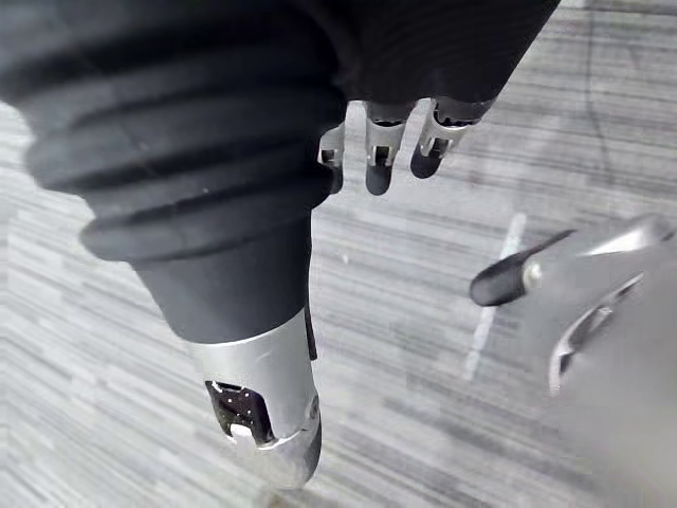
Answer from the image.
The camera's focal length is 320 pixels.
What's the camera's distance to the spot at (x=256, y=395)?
0.069 metres.

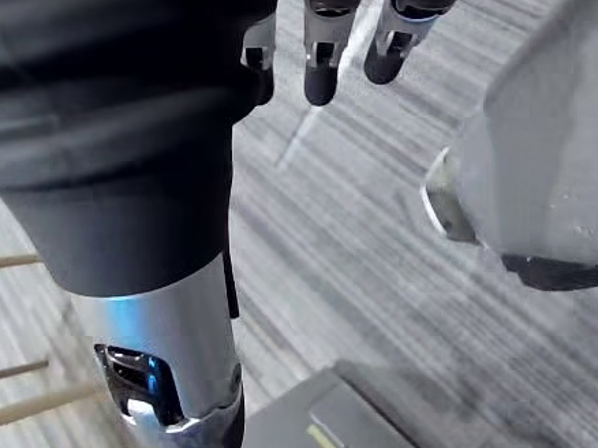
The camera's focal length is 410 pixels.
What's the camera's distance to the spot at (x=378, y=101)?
0.577 metres.

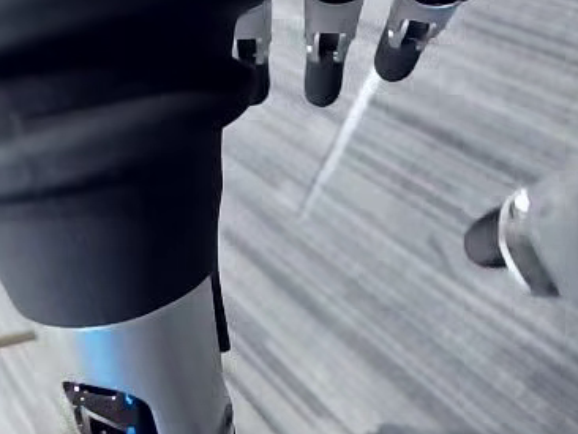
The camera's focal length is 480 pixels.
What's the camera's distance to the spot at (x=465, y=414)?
0.588 metres.

